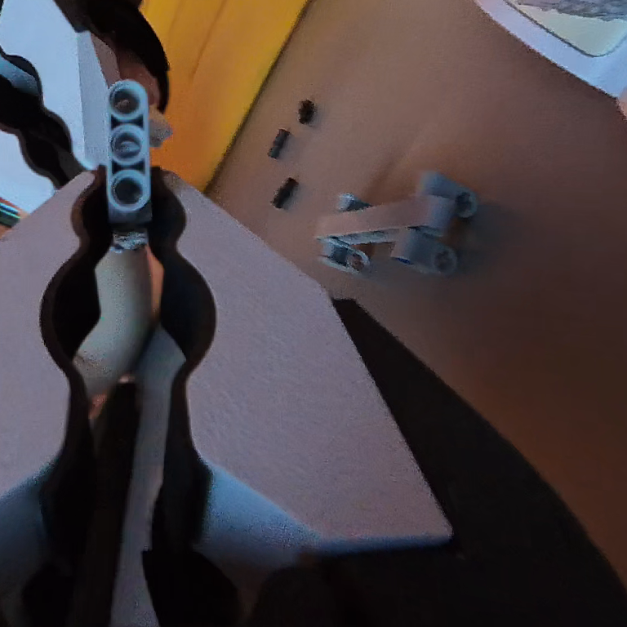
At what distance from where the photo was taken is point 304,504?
7.3cm

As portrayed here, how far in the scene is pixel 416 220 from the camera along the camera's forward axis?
0.562ft

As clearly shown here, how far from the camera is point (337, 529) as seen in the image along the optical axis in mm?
71

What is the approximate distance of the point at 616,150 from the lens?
0.15m

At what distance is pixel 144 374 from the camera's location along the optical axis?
0.47 m

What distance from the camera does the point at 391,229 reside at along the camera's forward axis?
0.18 metres

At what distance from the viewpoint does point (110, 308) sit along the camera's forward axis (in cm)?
45.6

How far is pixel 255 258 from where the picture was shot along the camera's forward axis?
0.10 meters

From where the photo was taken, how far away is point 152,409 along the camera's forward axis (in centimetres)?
41.0
